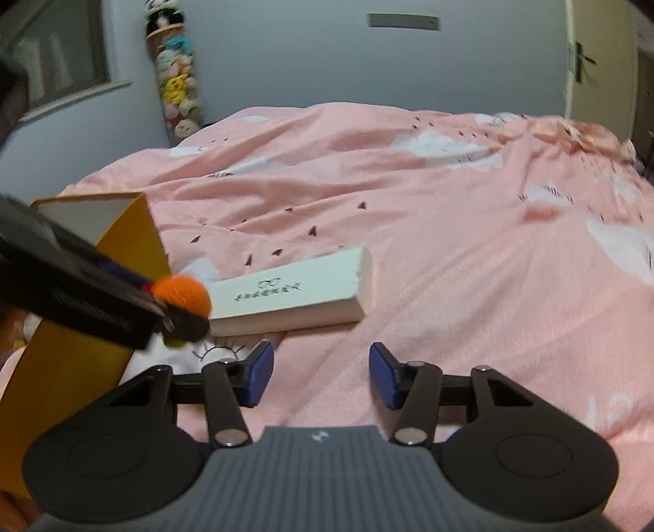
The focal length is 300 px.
From where the picture was taken, the spot at (412, 73) is about 147.7 centimeters away.
From where the picture was taken, the spot at (518, 286) is about 15.4 centimeters away.
From where the picture was taken, the spot at (413, 296) is about 19.2 centimeters away.
From where the picture was taken, the spot at (317, 318) is about 22.2 centimeters away.
From where the picture was taken, the spot at (182, 33) is about 140.2 centimeters away.
From where the picture was taken, the spot at (391, 347) is about 17.3 centimeters away.
In this image, the depth of the spot at (395, 76) is roughly 151.5 centimeters.
Measured in 3D, the distance from the spot at (317, 318) to the spot at (413, 296) is 7.1 centimeters.
